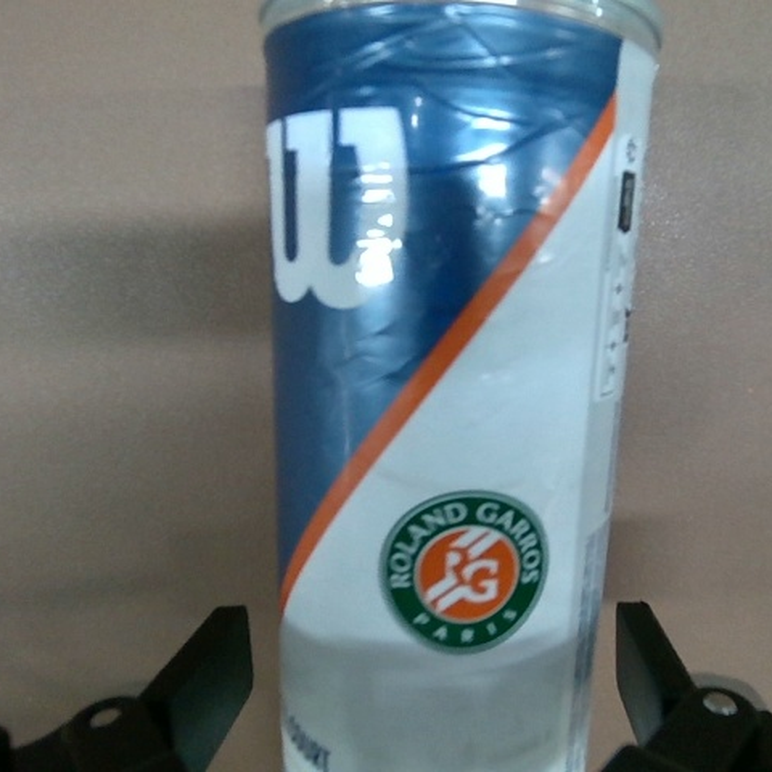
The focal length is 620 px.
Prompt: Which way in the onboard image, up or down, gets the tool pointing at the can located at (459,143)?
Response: up

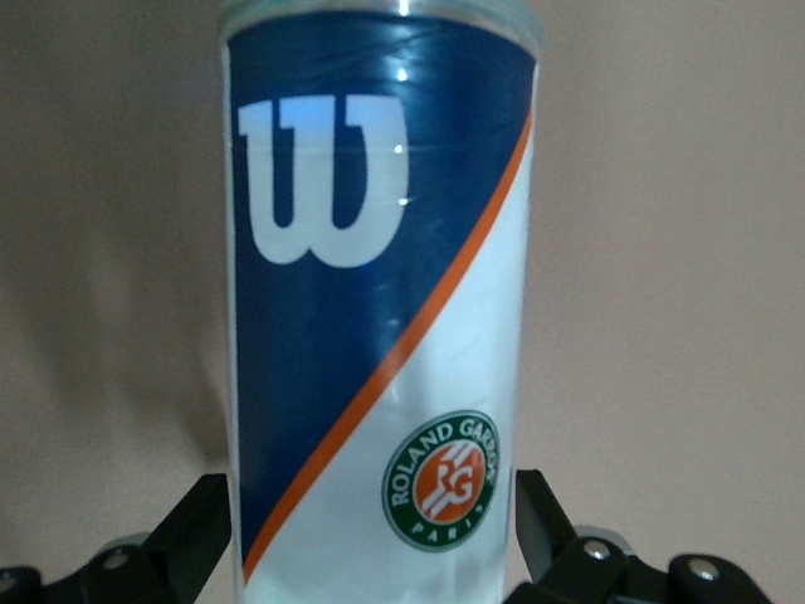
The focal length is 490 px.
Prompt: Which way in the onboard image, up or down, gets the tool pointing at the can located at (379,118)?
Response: up

